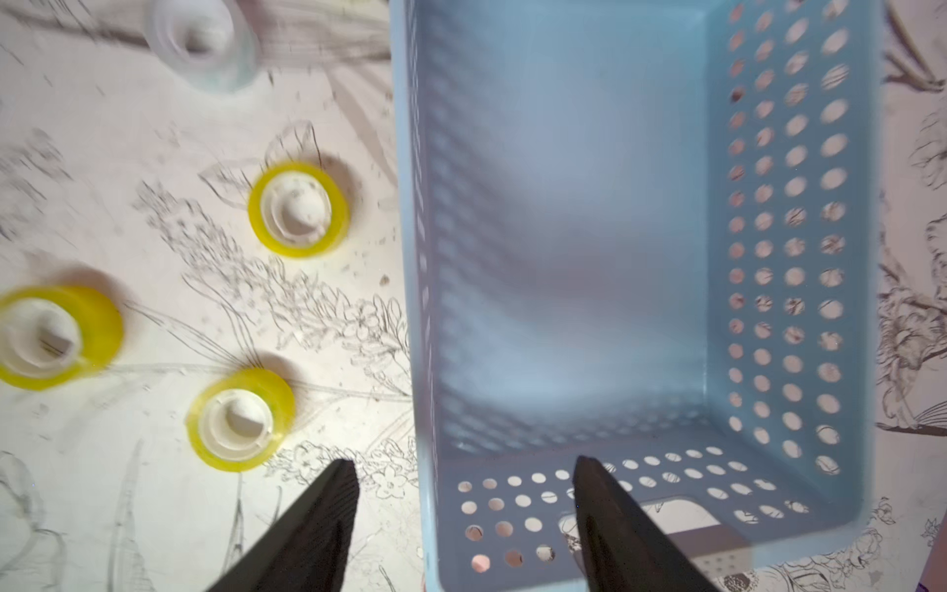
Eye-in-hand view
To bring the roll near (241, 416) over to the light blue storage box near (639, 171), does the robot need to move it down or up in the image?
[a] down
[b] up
[b]
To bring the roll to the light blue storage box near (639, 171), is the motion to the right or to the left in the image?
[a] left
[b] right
[b]
